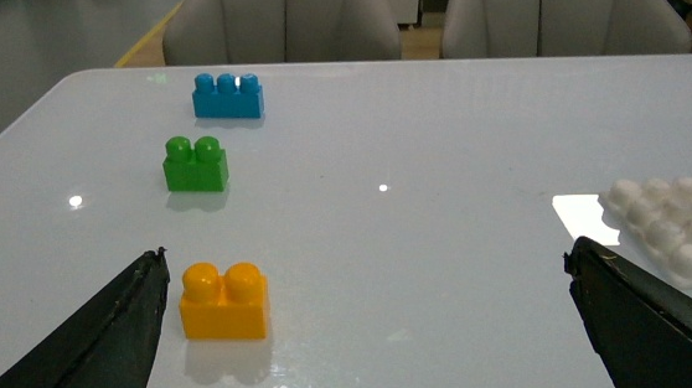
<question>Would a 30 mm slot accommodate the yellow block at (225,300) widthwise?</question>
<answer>Nope</answer>
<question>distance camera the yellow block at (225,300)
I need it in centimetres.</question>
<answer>36.5 cm</answer>
